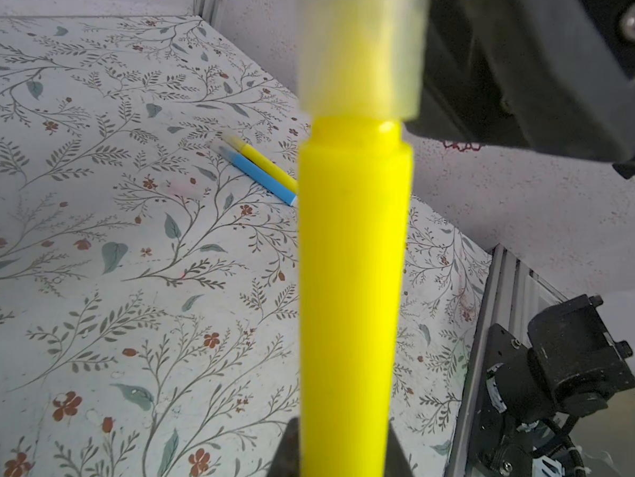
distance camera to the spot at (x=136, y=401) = 27.5 centimeters
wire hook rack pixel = not in view
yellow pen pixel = (x=351, y=275)
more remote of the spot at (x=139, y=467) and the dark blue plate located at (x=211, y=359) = not in this picture
